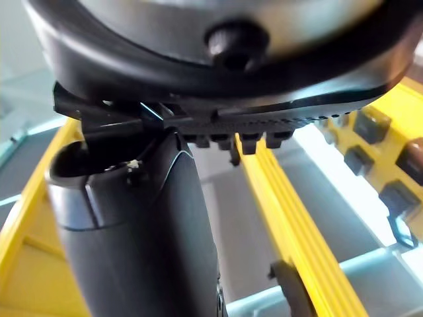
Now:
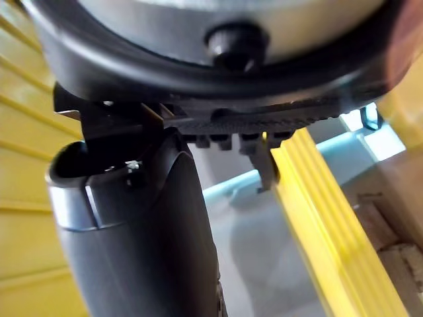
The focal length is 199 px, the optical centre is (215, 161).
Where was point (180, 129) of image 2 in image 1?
on the gripper
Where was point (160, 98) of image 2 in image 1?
on the gripper
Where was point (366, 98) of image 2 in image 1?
on the gripper
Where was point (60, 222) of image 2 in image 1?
on the gripper
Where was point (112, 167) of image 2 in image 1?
on the gripper
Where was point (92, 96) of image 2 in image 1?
on the gripper
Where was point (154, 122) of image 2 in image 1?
on the gripper
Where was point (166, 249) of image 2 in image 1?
on the gripper
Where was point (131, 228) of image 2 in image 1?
on the gripper
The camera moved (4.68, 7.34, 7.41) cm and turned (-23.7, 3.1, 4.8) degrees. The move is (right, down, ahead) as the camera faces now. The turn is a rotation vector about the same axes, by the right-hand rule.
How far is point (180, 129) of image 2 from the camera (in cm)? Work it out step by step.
Same point in image 1: it moves with the camera, so can't triangulate
Depth ≈ 8.8 cm
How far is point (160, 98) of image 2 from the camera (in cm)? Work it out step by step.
Same point in image 1: it moves with the camera, so can't triangulate
Depth ≈ 6.0 cm
